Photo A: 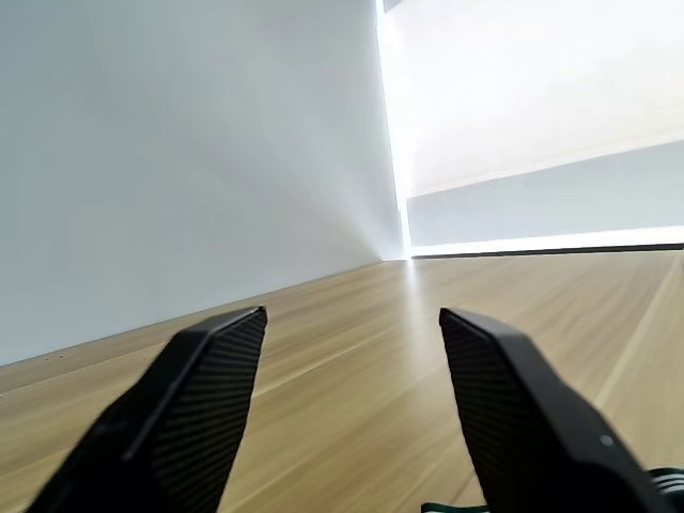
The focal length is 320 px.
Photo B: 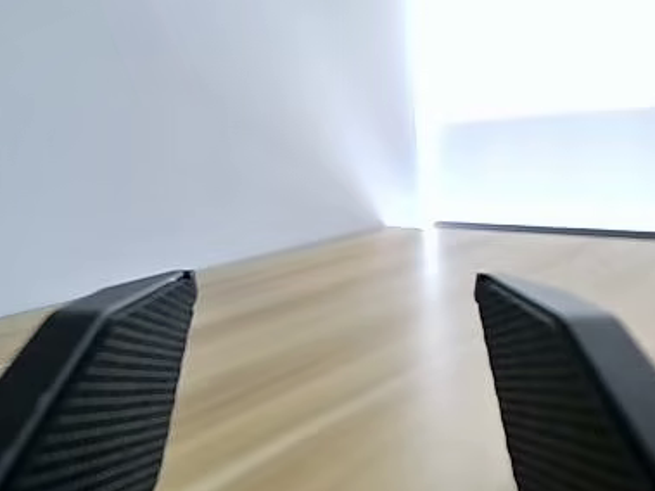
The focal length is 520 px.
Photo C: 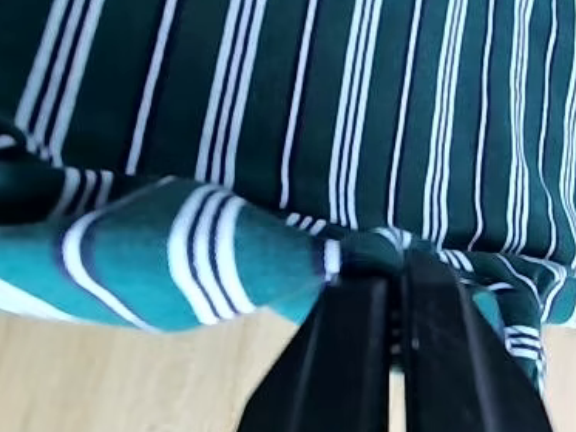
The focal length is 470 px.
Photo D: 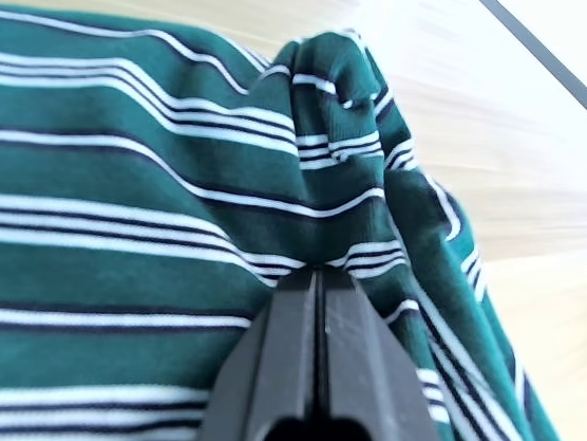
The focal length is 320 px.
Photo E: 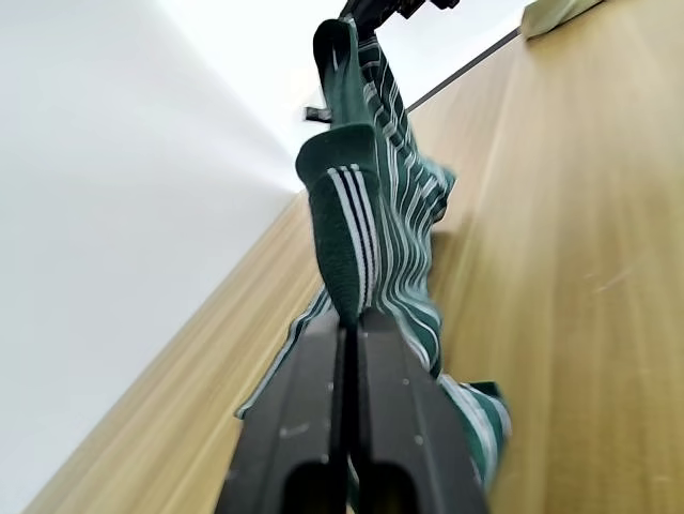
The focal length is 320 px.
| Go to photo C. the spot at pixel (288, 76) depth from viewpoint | 156 mm |
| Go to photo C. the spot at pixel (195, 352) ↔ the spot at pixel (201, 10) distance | 101 mm |
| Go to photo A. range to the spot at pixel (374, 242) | 979 mm |
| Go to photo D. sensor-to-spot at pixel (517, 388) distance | 94 mm |
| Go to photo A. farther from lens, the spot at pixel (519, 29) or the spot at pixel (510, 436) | the spot at pixel (519, 29) |
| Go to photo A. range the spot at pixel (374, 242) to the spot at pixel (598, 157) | 565 mm |
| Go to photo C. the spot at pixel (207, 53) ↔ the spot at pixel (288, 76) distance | 26 mm |
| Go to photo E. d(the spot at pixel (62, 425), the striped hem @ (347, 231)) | 718 mm |
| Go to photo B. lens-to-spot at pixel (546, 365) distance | 73 mm |
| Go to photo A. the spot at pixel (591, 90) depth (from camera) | 691 mm |
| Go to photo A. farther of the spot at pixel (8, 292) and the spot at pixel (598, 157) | the spot at pixel (598, 157) |
